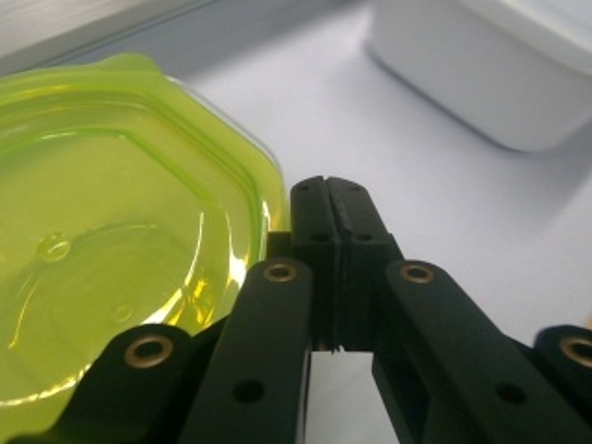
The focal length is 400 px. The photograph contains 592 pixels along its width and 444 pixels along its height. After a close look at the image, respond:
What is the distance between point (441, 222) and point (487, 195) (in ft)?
0.099

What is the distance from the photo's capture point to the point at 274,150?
18.4 centimetres

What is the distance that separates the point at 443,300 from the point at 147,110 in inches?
5.82

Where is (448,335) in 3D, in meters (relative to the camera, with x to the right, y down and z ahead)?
(0.024, 0.018, 0.062)

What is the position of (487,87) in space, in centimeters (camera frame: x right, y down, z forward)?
(8.7, -6.1, 18.1)

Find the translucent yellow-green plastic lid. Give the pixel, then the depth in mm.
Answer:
[63,250], 139 mm

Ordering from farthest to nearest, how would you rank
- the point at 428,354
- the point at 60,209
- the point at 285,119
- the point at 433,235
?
the point at 285,119, the point at 433,235, the point at 60,209, the point at 428,354

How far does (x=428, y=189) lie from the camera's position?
0.604 feet

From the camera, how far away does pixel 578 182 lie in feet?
0.645

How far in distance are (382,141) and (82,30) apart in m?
0.149

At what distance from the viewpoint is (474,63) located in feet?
0.581

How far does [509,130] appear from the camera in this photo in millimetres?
191

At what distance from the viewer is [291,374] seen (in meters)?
0.055

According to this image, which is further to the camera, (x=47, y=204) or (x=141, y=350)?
(x=47, y=204)

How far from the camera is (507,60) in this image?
0.542 feet

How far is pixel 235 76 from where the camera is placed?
0.662 ft

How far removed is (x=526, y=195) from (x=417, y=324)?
0.514 feet

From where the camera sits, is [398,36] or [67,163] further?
[398,36]
